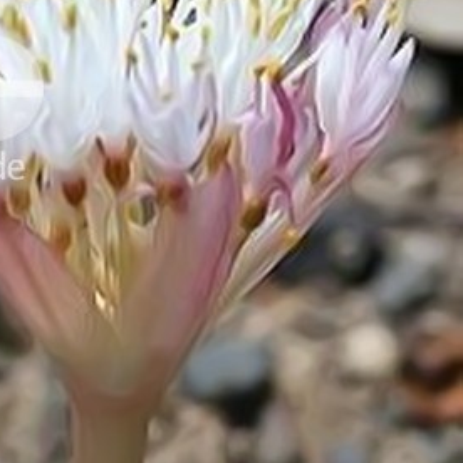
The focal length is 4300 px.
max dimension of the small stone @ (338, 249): 1 centimetre
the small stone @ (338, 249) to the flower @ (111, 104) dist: 15 centimetres
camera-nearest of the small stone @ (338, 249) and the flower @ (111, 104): the flower
